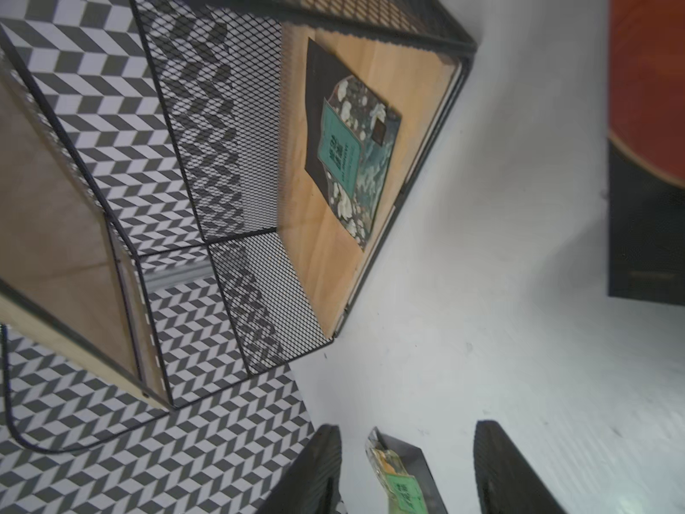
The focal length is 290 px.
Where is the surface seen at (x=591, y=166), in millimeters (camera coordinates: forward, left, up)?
(79, -76, 26)

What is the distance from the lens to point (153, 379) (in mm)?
250

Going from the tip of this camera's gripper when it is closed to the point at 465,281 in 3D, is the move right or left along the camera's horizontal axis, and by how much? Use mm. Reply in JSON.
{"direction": "right", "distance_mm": 46}

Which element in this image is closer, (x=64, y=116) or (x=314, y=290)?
(x=314, y=290)

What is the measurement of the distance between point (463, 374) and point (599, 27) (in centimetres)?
14.3

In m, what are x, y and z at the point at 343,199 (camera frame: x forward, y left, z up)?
(0.211, -0.003, 0.038)

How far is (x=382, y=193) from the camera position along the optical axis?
16.9cm

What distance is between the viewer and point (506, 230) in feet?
0.35

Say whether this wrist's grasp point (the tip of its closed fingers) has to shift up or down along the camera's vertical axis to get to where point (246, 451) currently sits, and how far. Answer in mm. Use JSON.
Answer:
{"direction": "down", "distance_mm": 348}

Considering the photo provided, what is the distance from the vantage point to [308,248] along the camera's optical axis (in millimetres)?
302

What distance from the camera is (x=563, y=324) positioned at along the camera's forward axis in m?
0.10

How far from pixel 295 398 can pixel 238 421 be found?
0.13 metres

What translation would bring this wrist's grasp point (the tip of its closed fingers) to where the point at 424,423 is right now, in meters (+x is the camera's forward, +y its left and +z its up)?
(0.102, -0.044, -0.057)

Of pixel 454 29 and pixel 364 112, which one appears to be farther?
pixel 364 112

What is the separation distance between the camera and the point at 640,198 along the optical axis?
0.230ft

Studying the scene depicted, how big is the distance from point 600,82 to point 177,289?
2.800ft

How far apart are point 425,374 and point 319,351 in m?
0.20

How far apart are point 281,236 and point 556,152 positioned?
1.021 feet

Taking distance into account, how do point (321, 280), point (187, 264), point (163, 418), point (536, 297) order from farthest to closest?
point (187, 264)
point (163, 418)
point (321, 280)
point (536, 297)

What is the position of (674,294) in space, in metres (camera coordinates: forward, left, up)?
(0.067, -0.092, -0.010)

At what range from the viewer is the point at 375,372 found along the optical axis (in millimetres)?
240

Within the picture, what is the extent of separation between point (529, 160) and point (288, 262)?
0.981ft

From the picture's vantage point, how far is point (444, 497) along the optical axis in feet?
0.65

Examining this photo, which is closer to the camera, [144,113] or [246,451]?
[144,113]

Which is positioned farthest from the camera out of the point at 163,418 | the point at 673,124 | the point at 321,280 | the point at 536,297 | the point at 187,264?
the point at 187,264

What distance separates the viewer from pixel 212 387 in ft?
2.33

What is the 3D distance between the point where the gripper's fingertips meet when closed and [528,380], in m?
0.07
